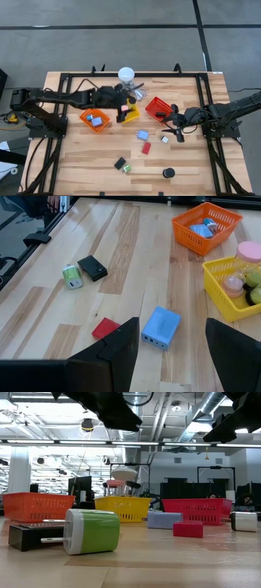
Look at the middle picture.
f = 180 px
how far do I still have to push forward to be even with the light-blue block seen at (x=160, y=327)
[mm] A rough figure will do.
roughly 139mm
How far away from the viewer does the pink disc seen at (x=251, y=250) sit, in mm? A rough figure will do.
roughly 275mm
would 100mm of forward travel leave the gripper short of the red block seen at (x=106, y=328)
yes
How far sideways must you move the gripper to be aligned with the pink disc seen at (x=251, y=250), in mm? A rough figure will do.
139mm right
